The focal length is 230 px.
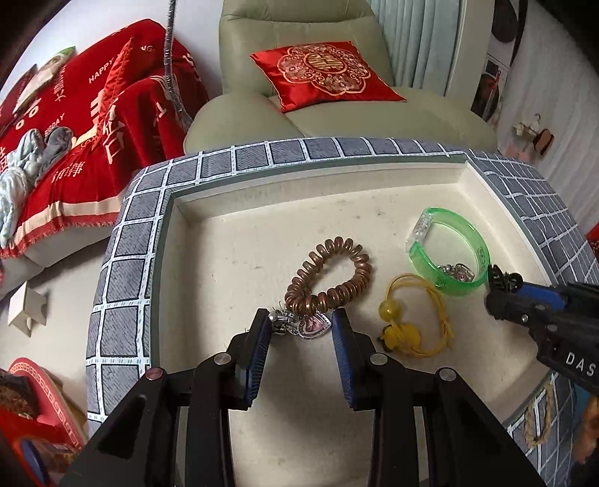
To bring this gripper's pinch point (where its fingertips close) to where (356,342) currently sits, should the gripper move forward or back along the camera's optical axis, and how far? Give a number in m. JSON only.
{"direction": "back", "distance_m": 0.043}

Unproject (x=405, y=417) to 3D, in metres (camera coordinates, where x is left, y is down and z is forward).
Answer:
(-0.028, 0.044, 0.047)

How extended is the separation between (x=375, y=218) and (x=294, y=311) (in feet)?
0.332

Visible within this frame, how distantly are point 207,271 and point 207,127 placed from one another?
416mm

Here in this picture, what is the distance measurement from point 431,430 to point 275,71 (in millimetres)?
853

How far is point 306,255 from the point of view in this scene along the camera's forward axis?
15.6 cm

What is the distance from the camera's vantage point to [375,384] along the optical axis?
0.067m

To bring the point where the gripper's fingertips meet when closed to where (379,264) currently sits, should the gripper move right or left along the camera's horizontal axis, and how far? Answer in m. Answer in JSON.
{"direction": "right", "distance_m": 0.052}

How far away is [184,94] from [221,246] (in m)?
0.953

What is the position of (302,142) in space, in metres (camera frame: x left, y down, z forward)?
(-0.001, -0.130, 0.242)

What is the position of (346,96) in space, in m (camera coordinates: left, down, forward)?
(-0.130, -0.469, 0.554)

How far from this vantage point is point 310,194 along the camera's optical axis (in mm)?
184

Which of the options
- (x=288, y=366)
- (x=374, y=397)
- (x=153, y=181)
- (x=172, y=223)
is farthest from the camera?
(x=153, y=181)

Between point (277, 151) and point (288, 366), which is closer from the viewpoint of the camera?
point (288, 366)

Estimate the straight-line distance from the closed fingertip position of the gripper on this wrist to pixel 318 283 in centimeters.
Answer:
2.4

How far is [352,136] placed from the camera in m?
0.456

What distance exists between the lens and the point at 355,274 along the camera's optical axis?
137mm

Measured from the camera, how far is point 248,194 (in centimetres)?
16.9

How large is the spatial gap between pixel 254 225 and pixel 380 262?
0.096m

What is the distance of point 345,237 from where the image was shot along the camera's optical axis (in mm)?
164

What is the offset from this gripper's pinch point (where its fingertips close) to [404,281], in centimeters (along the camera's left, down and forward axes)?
(-6.8, -1.8, 1.2)

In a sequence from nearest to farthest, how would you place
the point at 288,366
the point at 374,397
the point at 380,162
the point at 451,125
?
the point at 374,397 < the point at 288,366 < the point at 380,162 < the point at 451,125

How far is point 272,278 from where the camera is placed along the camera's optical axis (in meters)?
0.146

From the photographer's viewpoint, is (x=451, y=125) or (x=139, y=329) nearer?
(x=139, y=329)

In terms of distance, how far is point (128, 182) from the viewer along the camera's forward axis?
50.1 centimetres

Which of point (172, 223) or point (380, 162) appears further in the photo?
point (380, 162)

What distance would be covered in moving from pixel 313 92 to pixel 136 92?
49.3cm
